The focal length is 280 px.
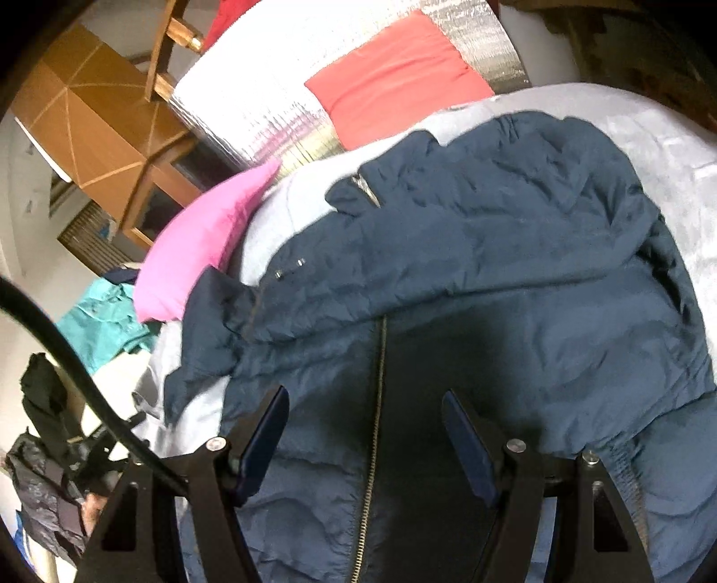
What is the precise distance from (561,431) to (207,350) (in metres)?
0.36

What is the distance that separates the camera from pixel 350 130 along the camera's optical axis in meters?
0.60

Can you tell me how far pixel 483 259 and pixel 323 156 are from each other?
0.84 m

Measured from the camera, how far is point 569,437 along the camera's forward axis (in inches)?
3.33

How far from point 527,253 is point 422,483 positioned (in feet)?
0.51

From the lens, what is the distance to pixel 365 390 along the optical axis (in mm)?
191

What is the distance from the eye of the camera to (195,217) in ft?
1.59

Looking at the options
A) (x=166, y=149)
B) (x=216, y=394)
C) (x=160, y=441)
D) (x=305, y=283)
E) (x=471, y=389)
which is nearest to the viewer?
(x=471, y=389)

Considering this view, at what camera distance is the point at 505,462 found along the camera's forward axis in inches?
2.43

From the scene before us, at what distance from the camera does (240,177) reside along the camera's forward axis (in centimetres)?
52.2

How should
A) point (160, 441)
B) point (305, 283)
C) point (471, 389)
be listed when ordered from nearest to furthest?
point (471, 389) → point (305, 283) → point (160, 441)

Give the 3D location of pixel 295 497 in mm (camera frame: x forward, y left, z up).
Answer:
(157, 48, -150)

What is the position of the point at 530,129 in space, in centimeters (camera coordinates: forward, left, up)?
(20.5, -17.2, 17.0)

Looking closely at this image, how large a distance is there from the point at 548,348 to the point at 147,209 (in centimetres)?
111.8

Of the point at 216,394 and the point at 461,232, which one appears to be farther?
the point at 216,394

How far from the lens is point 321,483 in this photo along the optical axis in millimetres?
157

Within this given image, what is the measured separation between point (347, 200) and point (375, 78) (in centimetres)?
45.5

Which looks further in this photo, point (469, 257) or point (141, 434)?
point (141, 434)

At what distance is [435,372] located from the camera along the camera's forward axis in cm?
15.9

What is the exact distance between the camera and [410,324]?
0.20 m

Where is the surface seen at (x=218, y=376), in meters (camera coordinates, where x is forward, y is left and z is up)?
(0.315, 0.184, -0.107)

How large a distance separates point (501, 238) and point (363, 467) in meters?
0.18

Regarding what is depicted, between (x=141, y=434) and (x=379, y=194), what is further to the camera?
(x=141, y=434)
